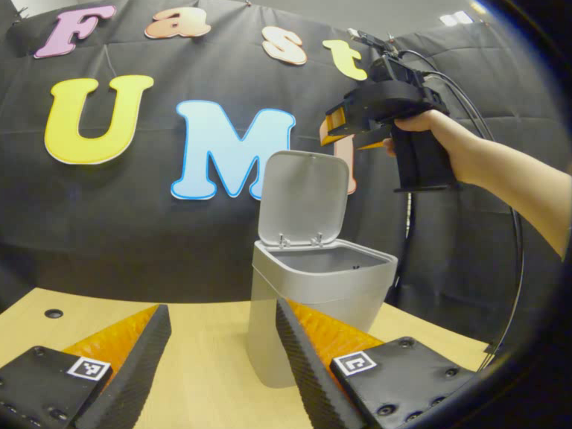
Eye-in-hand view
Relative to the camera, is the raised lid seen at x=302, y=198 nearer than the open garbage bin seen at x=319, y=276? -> no
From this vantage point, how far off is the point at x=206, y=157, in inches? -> 27.1
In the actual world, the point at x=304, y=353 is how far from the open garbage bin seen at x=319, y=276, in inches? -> 9.6
